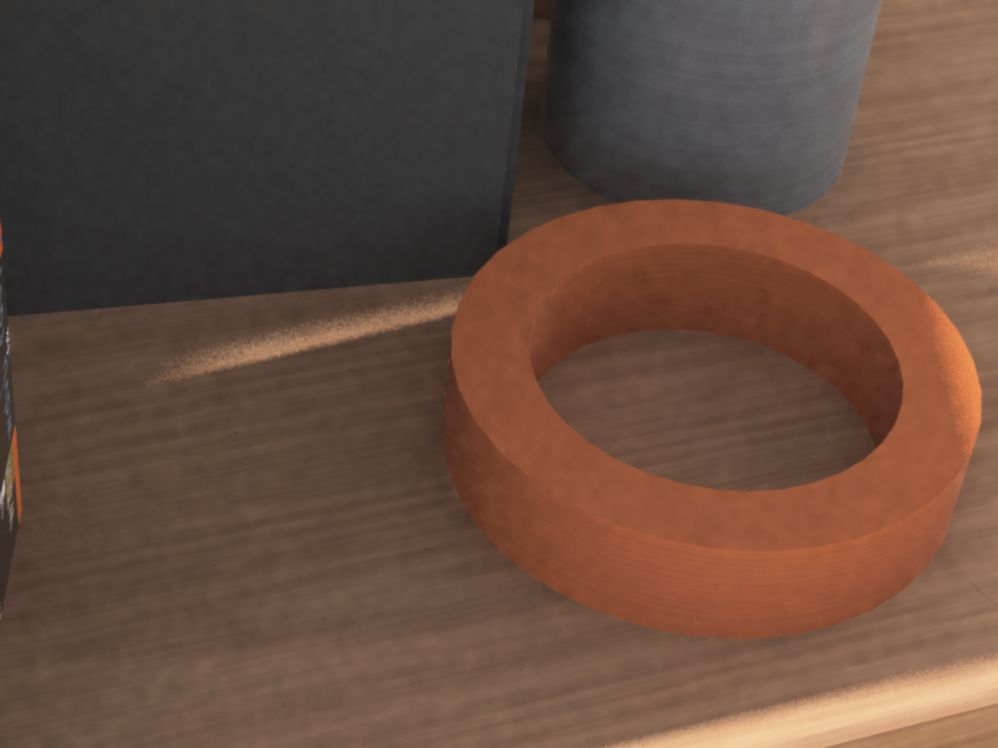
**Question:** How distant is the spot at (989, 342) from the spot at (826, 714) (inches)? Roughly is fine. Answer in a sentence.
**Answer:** That's roughly 5 in.

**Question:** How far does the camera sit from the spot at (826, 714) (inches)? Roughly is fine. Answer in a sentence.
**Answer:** It's about 16 in away.

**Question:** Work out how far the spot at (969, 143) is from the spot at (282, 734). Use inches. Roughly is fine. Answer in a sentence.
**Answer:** My estimate is 10 in.

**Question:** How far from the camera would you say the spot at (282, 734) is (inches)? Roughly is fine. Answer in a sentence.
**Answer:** I'd estimate 16 in.

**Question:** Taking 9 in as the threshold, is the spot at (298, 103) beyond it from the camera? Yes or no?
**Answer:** Yes.

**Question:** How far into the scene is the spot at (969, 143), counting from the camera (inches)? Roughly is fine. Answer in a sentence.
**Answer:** Its depth is about 22 in.

